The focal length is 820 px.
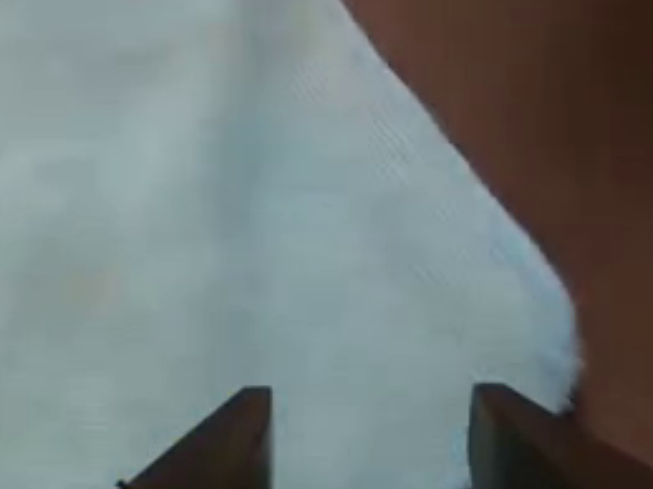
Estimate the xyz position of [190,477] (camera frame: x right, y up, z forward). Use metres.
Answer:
(-0.013, -0.022, 0.075)

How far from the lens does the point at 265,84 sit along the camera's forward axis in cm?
23.1

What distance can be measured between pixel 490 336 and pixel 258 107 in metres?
0.099

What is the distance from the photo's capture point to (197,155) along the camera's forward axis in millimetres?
214

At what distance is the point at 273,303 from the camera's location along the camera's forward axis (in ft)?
0.584

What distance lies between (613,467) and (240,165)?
0.479 ft

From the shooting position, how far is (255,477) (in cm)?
8.3

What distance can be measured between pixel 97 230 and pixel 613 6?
0.146m

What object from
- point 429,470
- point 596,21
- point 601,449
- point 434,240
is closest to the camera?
point 601,449

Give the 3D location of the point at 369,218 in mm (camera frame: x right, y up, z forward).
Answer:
(10, 6, 190)

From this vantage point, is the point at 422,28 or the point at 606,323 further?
the point at 422,28

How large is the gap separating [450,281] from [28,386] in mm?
96

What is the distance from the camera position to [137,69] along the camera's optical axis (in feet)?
0.808

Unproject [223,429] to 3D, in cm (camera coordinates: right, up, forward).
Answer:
(-1.1, -2.0, 8.8)

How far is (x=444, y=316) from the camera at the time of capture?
0.168m

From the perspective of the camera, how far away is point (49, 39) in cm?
26.6

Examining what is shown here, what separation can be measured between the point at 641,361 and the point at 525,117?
0.240ft

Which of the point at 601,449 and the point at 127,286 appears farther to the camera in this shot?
the point at 127,286

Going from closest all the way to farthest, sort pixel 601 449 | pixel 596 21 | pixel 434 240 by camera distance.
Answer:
1. pixel 601 449
2. pixel 434 240
3. pixel 596 21

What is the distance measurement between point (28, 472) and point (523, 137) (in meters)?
0.135

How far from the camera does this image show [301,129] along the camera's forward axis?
0.712 ft

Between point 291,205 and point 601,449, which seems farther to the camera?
point 291,205

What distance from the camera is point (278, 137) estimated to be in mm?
216
